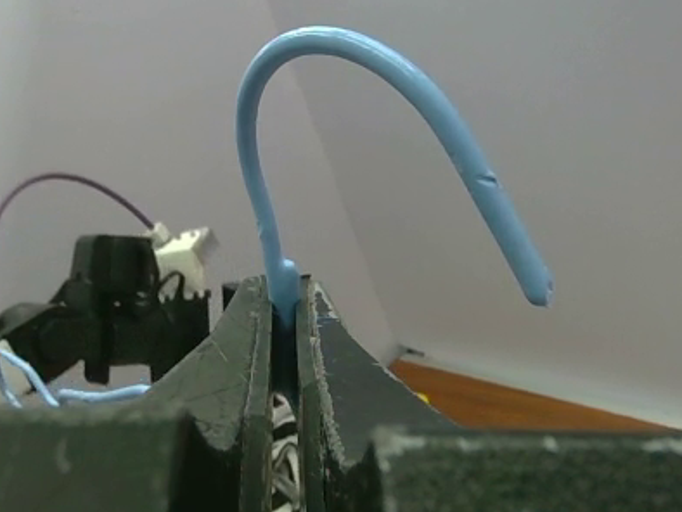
point x=442, y=272 depth estimate	41.0 inches
point x=449, y=345 depth estimate	44.1 inches
point x=236, y=206 depth estimate	39.0 inches
point x=480, y=322 depth estimate	40.9 inches
point x=617, y=111 depth estimate	28.3 inches
point x=231, y=104 depth estimate	38.3 inches
camera-to-point x=483, y=341 distance	41.5 inches
